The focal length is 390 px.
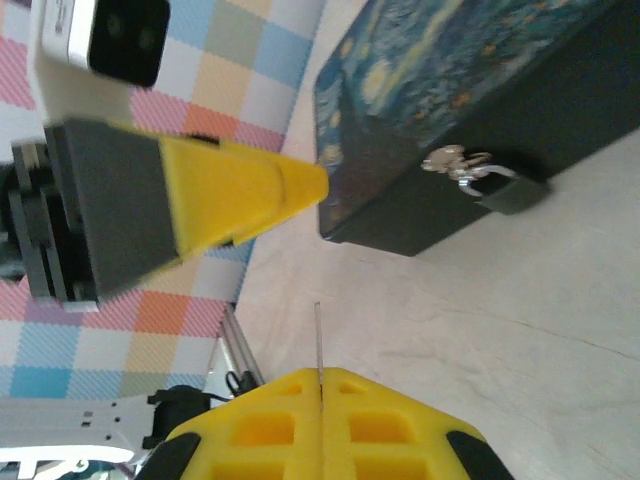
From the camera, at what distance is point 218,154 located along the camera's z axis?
0.396 ft

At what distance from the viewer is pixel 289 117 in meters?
0.736

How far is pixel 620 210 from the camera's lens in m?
0.199

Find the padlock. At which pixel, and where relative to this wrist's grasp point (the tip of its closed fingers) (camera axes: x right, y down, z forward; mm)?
[505,190], offset (107, -64, 131)

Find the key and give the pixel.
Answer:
(319, 335)

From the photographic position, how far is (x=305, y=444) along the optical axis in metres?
0.061

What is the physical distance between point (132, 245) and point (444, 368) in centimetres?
23.3

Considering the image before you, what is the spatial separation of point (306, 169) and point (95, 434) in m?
0.391

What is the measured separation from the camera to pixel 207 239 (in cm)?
12.2

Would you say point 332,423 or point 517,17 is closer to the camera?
point 332,423

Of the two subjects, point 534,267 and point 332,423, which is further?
point 534,267

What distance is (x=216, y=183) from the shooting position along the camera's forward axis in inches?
4.77

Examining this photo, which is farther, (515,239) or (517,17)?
(515,239)

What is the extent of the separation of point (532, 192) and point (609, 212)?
0.038 m

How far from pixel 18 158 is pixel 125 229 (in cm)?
5.8

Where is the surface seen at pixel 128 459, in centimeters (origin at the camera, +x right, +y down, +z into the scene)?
(-19.9, 23.3, 41.5)

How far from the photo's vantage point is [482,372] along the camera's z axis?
0.251 meters

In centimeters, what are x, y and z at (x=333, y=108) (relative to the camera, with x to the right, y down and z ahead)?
(1.5, -11.1, 32.7)

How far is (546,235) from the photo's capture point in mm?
231
